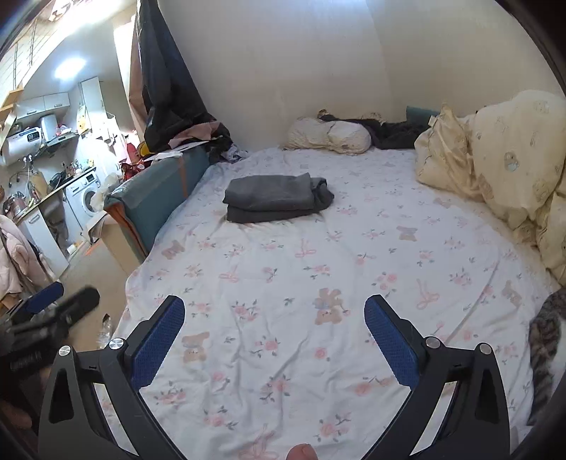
In camera coordinates, point <196, 78> has a depth of 119.3 cm.
From where the picture was taken, point <119, 120> is about 212.0 cm away.
The depth of point <131, 132> is 227.1 cm.
By my estimate, point <175, 396> is 22.5 cm from the camera.
Point <110, 104> and point <119, 120> are 32.5 cm apart.
